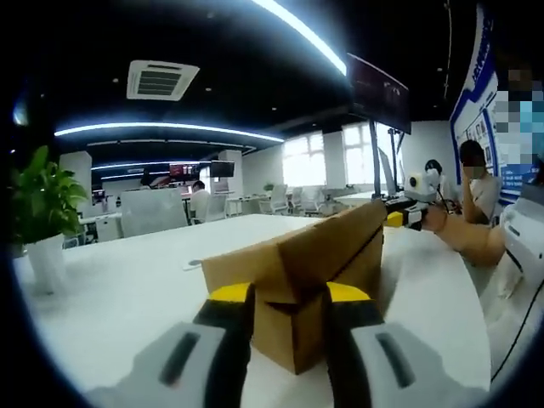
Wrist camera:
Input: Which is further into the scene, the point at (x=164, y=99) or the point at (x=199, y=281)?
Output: point at (x=164, y=99)
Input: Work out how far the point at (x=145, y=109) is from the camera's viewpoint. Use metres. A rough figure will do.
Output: 2.1
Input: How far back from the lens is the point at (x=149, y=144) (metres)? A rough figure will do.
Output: 3.8
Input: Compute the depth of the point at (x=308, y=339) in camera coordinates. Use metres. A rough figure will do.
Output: 0.1
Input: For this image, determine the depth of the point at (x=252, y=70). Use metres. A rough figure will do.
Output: 2.0
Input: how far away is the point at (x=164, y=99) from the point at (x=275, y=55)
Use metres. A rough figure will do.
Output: 1.8
